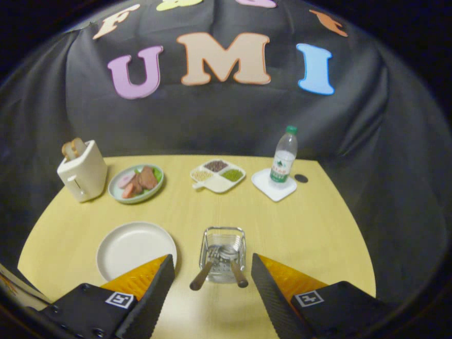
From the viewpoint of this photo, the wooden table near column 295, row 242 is 14.6 in away.
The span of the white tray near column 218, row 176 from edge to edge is 7.2 in.
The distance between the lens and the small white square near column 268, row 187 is 20.6 in.
